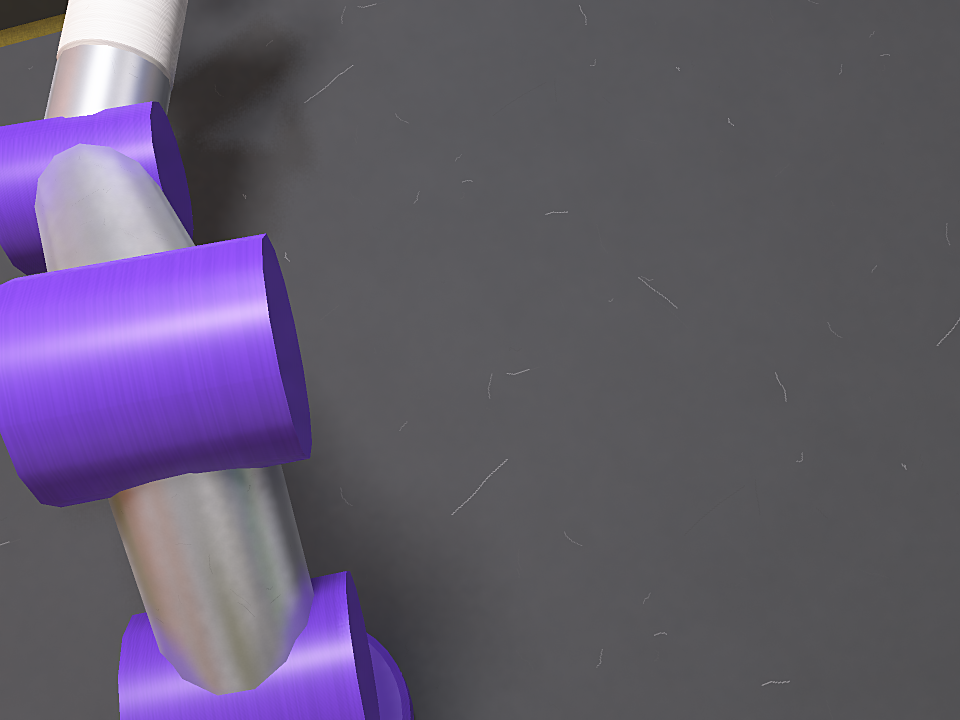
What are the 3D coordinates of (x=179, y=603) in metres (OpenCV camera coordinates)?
(-0.106, 0.086, 0.353)

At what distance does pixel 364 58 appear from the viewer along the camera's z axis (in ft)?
2.445

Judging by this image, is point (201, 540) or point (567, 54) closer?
point (201, 540)

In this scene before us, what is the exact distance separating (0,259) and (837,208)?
0.567 m

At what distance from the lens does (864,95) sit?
0.726m

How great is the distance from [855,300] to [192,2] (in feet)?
1.754

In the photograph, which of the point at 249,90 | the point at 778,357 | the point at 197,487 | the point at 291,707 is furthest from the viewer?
the point at 249,90

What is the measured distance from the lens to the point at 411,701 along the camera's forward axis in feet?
1.775

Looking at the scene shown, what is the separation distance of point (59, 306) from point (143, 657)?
0.143 metres

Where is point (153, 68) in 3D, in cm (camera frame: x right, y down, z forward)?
(-18.0, -16.0, 55.2)

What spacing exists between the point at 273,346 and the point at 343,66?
0.480 m

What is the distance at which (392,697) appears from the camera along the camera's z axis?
1.701 feet

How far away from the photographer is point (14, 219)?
50.8 cm

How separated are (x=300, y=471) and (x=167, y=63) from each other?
24.7 centimetres

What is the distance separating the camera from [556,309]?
25.74 inches

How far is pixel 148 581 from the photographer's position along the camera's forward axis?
13.93 inches

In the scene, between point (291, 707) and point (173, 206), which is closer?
point (291, 707)

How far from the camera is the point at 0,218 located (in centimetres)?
50.7

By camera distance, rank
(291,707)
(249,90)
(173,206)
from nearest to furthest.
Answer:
(291,707) → (173,206) → (249,90)

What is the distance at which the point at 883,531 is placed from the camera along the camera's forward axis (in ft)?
1.932

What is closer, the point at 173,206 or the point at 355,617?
the point at 355,617

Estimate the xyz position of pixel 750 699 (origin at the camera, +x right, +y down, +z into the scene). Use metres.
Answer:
(0.148, 0.186, 0.550)

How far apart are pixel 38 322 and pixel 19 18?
1.464m
